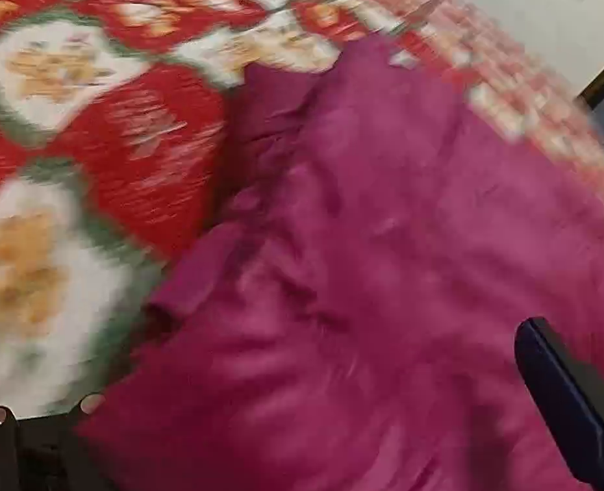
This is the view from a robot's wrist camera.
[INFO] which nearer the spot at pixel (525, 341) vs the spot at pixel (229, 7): spot at pixel (525, 341)
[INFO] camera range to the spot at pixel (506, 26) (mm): 1721
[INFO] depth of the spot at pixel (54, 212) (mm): 110
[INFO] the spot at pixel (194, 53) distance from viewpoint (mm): 192
